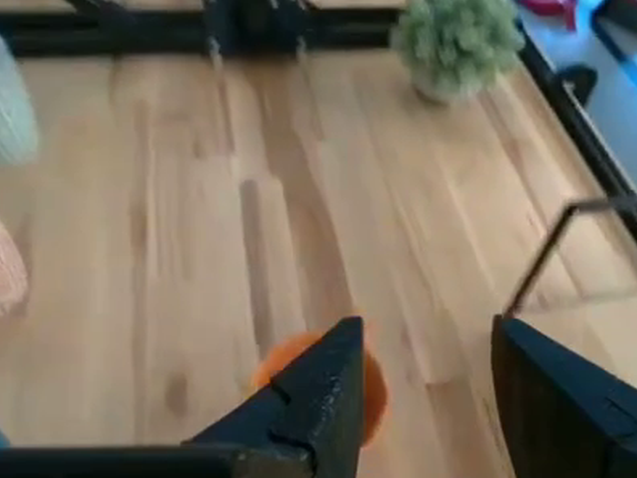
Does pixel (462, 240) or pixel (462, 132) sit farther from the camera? Pixel (462, 132) is farther.
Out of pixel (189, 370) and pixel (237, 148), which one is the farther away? Pixel (237, 148) is the farther one.
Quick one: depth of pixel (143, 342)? Roughly 448 millimetres.
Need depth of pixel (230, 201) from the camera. Roughly 542 millimetres.
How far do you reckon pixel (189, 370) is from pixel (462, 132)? My estimate is 409 millimetres.
